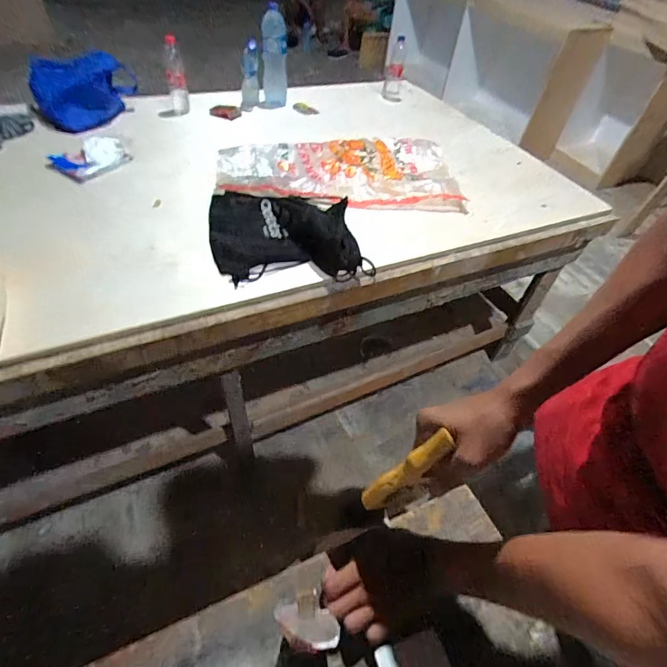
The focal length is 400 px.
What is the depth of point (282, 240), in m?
0.92
